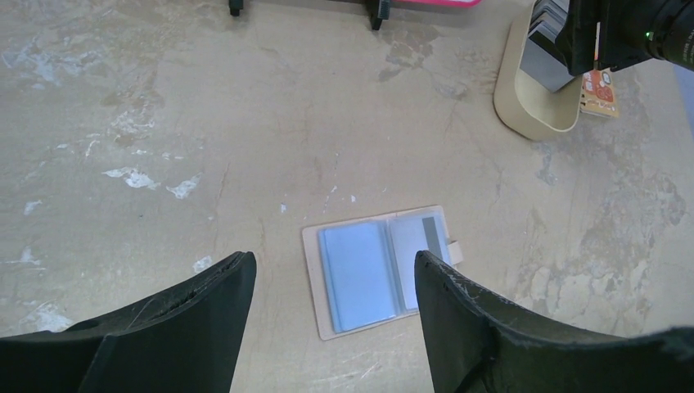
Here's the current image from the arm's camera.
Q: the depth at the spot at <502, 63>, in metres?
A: 0.452 m
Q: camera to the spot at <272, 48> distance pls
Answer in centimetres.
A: 35.6 cm
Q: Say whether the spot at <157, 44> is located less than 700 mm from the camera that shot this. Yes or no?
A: yes
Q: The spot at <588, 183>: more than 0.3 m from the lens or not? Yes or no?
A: yes
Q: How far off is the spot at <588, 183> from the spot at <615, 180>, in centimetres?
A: 5.7 cm
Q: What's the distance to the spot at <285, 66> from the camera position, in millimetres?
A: 357 mm
